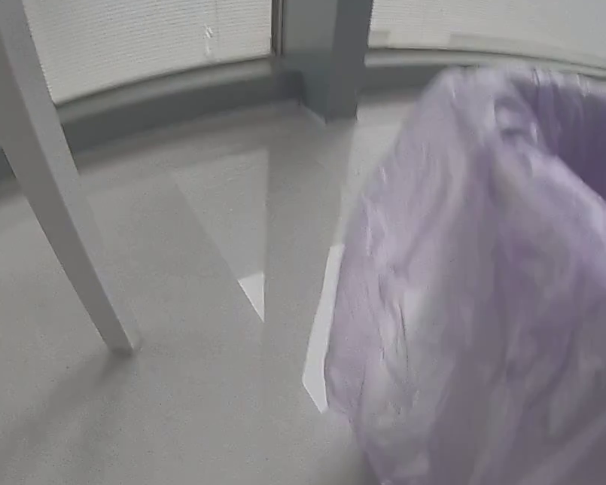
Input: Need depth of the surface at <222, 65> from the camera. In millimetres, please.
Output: That's 659 mm.
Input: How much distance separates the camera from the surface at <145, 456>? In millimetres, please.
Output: I'd say 234 mm.
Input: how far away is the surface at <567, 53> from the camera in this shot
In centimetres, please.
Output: 111.1 cm or so.
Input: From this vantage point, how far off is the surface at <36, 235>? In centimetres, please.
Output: Somewhere near 40.5 cm.
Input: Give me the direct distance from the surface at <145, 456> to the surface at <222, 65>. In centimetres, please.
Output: 62.2 cm
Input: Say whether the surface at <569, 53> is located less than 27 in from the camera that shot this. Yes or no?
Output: no
